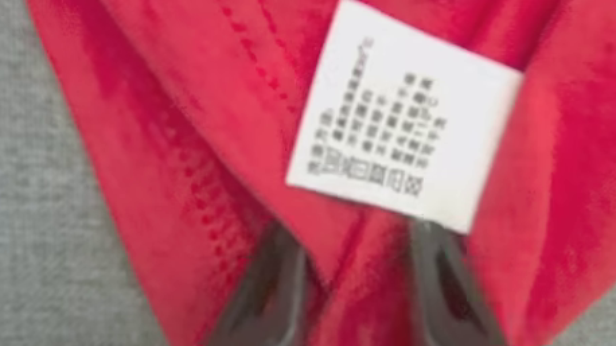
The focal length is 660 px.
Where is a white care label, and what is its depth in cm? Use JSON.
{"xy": [412, 100], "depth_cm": 9.6}
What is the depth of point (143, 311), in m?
0.098
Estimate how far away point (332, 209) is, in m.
0.098
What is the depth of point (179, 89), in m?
0.092
